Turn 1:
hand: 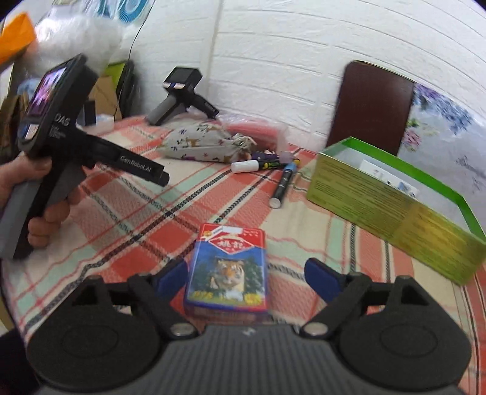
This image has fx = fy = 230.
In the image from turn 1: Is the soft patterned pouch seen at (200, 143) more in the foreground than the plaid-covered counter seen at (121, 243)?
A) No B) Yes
A
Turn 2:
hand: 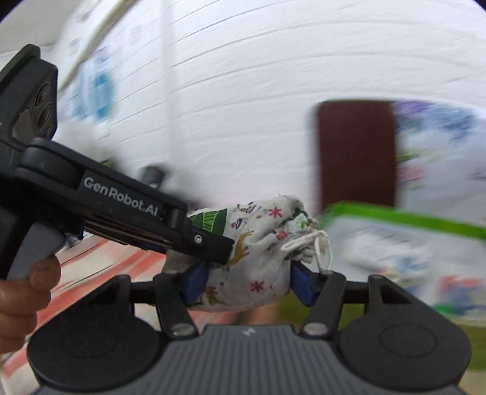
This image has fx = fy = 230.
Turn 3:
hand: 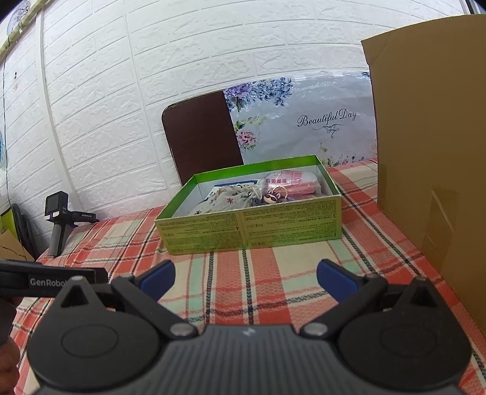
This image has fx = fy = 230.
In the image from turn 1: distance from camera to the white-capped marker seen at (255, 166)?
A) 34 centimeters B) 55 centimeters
A
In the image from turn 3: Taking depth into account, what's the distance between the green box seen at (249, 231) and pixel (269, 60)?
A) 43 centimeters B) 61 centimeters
A
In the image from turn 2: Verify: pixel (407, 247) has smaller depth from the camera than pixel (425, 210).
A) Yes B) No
A
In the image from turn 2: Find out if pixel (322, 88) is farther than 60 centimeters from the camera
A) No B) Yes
A
